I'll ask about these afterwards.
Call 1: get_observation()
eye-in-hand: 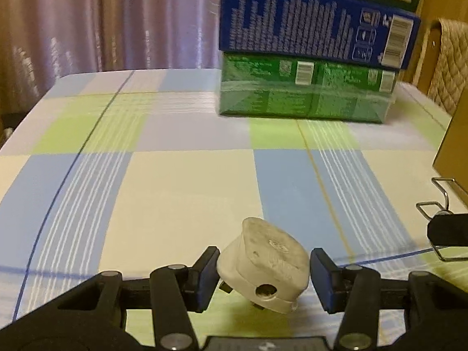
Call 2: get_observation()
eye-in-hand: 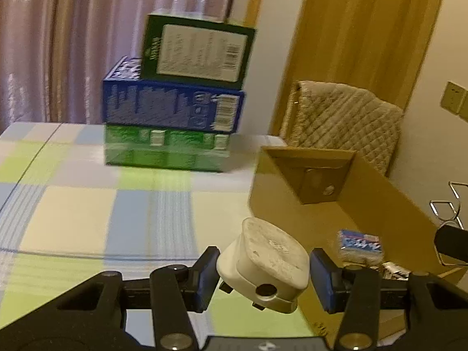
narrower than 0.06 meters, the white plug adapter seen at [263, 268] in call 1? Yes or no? Yes.
